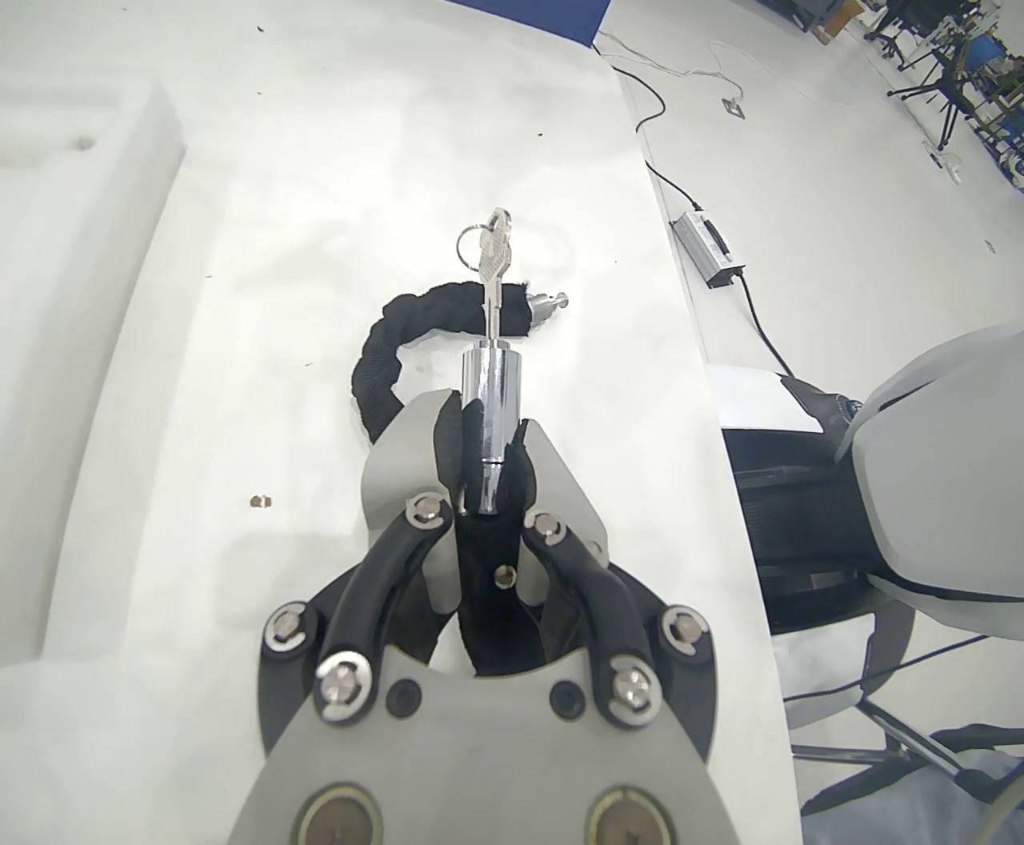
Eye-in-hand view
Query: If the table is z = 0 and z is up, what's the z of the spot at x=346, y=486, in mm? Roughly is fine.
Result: 0 mm.
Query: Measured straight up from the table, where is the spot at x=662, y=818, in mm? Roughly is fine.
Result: 151 mm.
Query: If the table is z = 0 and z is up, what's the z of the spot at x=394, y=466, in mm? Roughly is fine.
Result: 102 mm.
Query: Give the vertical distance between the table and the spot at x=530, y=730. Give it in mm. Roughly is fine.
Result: 140 mm.
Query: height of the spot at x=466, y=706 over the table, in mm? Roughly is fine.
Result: 136 mm.
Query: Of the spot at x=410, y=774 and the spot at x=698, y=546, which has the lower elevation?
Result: The spot at x=698, y=546.
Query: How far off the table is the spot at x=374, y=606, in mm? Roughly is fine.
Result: 123 mm.
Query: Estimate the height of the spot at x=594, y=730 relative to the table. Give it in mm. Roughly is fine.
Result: 143 mm.
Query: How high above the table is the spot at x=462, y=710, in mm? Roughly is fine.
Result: 136 mm.
